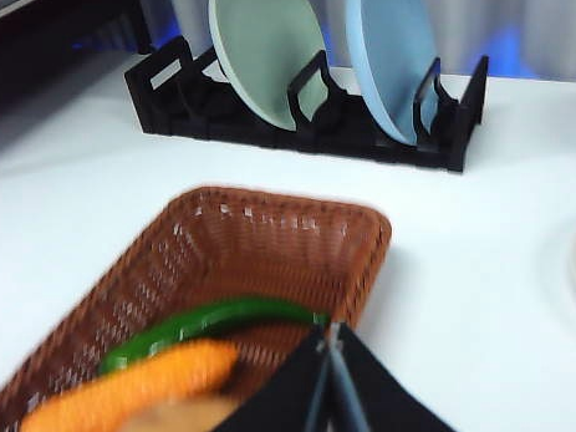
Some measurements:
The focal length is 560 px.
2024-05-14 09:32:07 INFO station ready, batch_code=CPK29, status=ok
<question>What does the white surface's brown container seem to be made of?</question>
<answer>Woven wicker or plastic</answer>
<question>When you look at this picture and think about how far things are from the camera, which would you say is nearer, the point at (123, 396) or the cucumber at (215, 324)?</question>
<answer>point at (123, 396)</answer>
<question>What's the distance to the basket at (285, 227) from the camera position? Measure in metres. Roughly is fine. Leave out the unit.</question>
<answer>0.47</answer>
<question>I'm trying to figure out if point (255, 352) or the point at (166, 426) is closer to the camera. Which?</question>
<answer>point at (166, 426)</answer>
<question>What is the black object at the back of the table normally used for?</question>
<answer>It is normally used to hold dishes upright, for drying or storage.</answer>
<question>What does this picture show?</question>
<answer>A brown basket holding green and orange vegetable-like items sits on a white table, with a black rack holding two plates behind it.</answer>
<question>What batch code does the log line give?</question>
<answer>The batch code is CPK29.</answer>
